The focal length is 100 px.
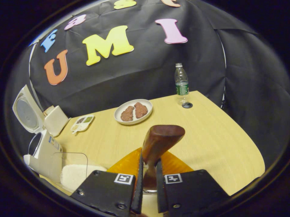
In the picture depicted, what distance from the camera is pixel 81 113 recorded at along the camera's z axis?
2.217ft

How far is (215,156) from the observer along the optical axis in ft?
0.580

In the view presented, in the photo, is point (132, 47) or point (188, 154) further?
point (132, 47)

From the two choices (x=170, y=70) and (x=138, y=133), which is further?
(x=170, y=70)

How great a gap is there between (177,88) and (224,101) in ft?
2.185

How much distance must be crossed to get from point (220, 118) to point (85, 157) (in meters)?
0.551

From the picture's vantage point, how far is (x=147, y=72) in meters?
0.580

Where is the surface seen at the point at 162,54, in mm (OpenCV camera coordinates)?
(110, -396, 526)

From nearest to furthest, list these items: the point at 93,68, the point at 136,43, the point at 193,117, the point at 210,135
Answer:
the point at 210,135
the point at 193,117
the point at 136,43
the point at 93,68

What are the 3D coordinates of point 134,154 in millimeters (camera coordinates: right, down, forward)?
(-15, 71, 119)

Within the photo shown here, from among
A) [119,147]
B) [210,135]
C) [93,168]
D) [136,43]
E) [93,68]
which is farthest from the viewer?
[93,68]

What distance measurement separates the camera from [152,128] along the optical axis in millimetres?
76

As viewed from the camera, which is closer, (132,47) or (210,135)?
(210,135)

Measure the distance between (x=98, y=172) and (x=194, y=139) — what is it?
0.921ft

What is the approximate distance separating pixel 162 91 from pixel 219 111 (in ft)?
1.340

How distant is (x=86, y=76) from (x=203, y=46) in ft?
2.967

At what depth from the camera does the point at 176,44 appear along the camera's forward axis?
19.11 inches

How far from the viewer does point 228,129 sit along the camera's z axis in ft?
0.763

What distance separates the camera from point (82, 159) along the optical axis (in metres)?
0.262

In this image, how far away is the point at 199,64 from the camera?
550 mm

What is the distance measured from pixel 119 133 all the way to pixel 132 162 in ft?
0.945

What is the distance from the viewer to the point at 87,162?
249mm

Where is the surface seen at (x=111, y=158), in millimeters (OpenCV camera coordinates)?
(-113, 185, 262)
